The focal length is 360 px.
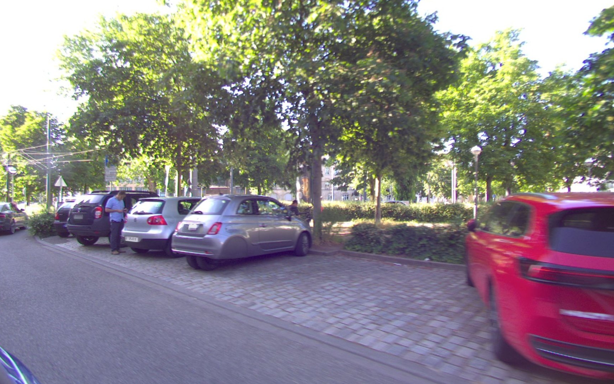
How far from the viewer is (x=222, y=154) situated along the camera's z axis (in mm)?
13380

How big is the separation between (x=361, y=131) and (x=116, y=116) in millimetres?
8482

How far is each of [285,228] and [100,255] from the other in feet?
16.9

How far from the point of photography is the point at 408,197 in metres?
43.8

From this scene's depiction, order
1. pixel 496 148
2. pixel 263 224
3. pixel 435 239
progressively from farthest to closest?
pixel 496 148 → pixel 435 239 → pixel 263 224

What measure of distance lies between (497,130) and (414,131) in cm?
1651

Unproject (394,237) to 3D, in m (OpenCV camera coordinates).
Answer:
(2.14, 1.09, 8.72)

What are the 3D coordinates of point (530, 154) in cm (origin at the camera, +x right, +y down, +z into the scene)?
(1428, -231, 2301)

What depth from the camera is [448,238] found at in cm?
770

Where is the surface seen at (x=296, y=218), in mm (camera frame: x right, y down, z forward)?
(-254, 605, 8405)

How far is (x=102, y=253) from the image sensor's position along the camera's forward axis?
9443 millimetres

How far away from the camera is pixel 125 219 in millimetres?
8800

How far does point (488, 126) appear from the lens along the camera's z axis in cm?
2368

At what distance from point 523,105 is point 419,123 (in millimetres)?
18952

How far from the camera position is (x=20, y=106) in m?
52.2

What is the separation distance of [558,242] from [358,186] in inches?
813

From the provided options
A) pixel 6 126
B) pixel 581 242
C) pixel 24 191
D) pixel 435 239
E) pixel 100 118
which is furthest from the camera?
pixel 6 126

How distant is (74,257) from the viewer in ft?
29.9

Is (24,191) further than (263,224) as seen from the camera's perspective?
Yes

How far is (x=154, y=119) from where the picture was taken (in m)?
12.6

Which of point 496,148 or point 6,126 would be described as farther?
point 6,126

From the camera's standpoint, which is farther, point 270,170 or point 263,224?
point 270,170

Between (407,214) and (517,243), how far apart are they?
59.3ft
